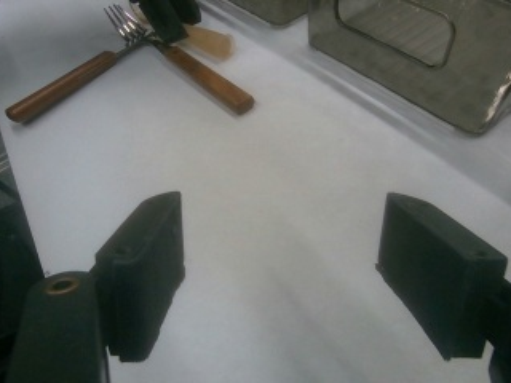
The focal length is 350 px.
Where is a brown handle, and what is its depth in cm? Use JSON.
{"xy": [32, 106], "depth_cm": 27.2}
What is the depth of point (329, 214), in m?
0.19
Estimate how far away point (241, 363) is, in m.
0.15
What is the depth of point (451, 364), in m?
0.14
